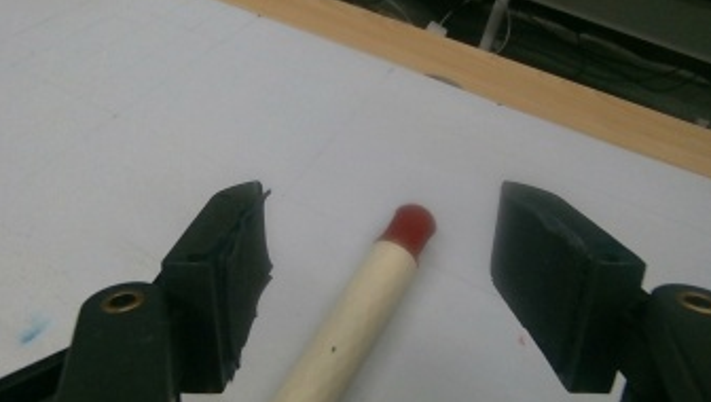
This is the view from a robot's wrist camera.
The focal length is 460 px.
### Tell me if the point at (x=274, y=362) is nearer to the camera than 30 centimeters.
Yes.

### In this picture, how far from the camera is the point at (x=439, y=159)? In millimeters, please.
The camera is 277 millimeters from the point at (x=439, y=159).

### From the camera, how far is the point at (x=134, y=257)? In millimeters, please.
Close to 211 millimeters.

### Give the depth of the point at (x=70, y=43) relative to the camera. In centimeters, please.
I'd estimate 31 centimeters.

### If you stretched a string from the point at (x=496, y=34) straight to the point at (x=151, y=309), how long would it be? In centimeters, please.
My estimate is 162 centimeters.

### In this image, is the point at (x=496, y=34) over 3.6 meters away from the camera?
No.

